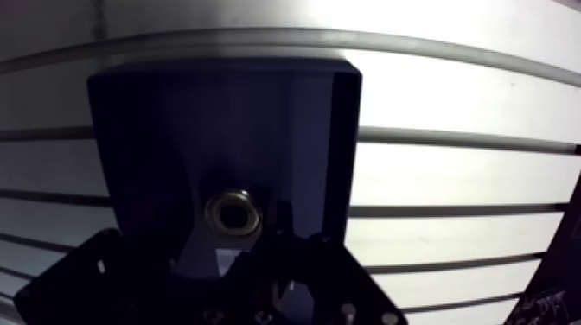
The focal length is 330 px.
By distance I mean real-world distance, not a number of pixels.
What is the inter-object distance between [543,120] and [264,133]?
178 millimetres

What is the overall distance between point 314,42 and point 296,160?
6.2cm

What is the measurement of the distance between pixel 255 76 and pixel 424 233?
147mm

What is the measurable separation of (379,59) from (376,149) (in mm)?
50

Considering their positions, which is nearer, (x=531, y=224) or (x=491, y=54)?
(x=491, y=54)

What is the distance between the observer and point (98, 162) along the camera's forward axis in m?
0.185

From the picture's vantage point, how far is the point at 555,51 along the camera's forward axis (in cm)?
14.4

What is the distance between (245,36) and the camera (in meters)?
0.154

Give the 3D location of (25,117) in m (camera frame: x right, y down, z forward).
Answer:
(-0.176, -0.037, 0.169)

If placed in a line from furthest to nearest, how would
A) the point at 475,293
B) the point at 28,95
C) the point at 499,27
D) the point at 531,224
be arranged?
the point at 475,293 > the point at 531,224 > the point at 28,95 > the point at 499,27

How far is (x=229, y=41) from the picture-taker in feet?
0.509

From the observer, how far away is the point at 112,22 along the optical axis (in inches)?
5.73

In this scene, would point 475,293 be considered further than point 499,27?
Yes

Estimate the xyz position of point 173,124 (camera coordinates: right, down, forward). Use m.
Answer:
(-0.060, -0.025, 0.167)

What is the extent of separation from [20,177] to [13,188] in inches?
0.72

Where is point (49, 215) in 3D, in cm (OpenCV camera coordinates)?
(-18.3, 3.4, 20.6)

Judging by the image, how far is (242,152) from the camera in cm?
17.3

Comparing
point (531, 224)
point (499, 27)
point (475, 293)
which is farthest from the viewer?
point (475, 293)

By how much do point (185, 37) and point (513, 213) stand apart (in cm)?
24.3

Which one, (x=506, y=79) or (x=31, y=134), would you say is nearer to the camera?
(x=506, y=79)

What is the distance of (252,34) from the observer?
154 millimetres

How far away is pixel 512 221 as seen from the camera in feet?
0.662

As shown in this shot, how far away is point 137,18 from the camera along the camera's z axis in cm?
14.6
